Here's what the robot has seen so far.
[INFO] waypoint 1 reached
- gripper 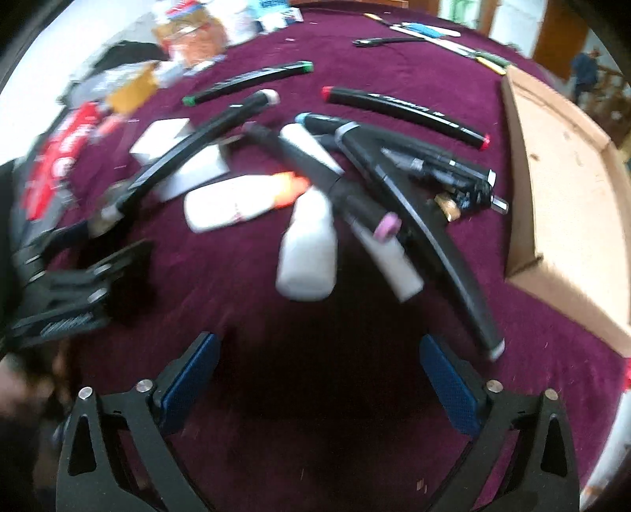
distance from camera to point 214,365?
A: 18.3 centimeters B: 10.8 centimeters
B
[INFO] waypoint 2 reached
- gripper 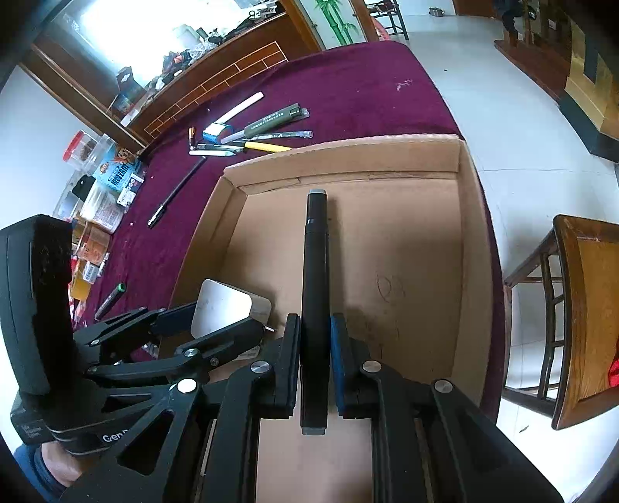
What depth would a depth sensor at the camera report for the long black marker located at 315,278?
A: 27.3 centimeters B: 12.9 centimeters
B
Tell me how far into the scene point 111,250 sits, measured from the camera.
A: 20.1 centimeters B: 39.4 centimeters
B
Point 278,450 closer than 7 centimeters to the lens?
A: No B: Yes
A
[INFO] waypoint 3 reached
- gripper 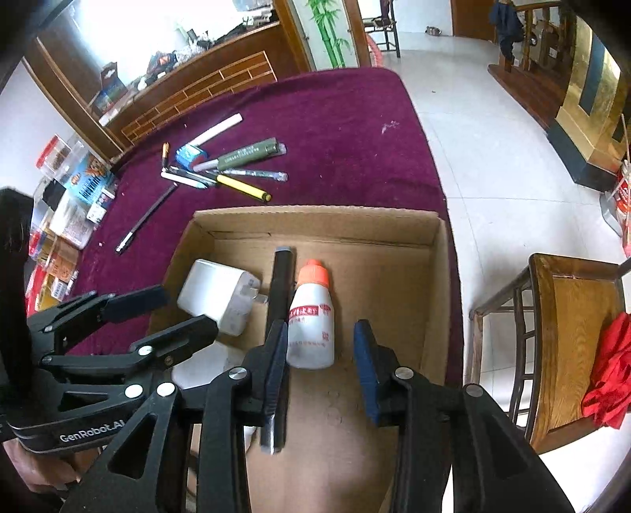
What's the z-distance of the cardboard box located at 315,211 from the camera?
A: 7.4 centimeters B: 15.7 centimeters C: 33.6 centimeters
B
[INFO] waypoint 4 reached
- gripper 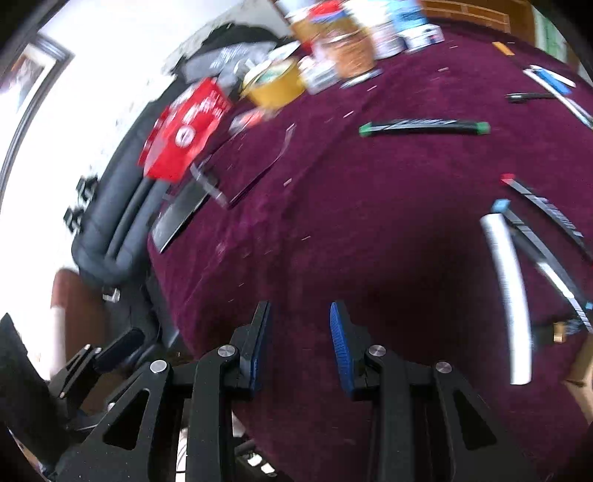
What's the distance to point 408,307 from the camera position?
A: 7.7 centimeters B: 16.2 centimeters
B
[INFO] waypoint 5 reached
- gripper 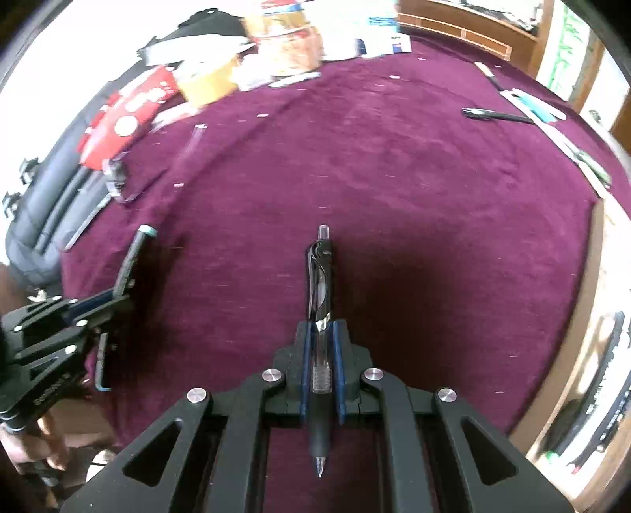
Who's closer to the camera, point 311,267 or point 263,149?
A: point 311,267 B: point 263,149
A
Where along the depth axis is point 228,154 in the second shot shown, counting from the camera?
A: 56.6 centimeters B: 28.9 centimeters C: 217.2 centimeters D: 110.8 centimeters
B
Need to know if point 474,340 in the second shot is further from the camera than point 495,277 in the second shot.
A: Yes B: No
B
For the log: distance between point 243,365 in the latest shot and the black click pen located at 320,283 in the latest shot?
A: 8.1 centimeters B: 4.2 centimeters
A
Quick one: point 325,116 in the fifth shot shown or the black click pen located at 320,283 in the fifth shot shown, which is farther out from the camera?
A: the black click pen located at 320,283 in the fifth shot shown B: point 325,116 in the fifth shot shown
B
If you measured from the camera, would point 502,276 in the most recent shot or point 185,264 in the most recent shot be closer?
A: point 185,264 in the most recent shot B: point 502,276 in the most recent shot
B
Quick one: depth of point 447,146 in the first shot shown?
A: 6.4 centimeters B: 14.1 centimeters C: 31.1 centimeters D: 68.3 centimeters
B
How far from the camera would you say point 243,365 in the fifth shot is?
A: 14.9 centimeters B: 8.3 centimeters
A
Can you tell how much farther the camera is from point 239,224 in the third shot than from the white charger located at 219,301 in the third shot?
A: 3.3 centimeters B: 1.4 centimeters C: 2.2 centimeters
A
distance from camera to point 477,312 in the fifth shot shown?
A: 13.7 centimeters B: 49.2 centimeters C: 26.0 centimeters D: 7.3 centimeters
A
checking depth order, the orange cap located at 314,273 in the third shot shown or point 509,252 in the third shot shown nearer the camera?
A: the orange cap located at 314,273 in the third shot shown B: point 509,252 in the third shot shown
A
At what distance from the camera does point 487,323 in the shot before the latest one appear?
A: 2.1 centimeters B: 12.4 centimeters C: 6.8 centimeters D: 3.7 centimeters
B
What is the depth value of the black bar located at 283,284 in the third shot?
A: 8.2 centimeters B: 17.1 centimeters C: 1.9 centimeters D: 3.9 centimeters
B
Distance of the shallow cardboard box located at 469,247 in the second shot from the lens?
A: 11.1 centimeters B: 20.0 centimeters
A
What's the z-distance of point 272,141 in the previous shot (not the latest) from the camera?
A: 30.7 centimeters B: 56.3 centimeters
A
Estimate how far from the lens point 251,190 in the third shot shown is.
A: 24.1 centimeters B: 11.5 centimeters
A
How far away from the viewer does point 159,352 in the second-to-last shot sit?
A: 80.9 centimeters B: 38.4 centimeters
A
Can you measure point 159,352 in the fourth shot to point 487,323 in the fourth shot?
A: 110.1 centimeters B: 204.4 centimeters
A
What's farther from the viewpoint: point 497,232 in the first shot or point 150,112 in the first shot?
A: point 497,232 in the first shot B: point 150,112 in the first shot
B
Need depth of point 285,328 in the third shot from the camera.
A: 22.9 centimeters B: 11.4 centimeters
B
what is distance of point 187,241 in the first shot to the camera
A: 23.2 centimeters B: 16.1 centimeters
B
